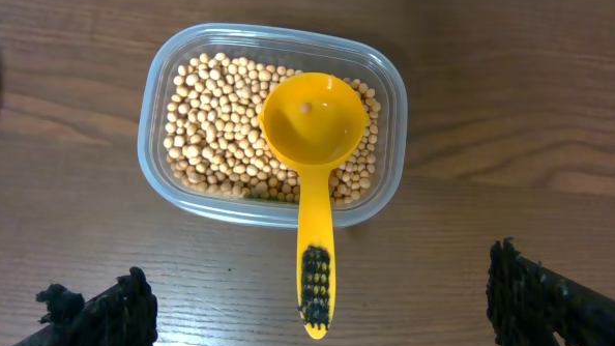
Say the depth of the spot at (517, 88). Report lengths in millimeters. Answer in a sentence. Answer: The camera is separated from the spot at (517, 88) by 292mm.
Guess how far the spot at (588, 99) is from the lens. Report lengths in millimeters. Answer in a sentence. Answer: The range from the camera to the spot at (588, 99) is 295mm.
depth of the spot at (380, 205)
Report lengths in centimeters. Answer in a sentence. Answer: Measured from the camera, the spot at (380, 205) is 20.0cm away.
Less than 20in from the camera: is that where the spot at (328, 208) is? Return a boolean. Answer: True
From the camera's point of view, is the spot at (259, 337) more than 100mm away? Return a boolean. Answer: True
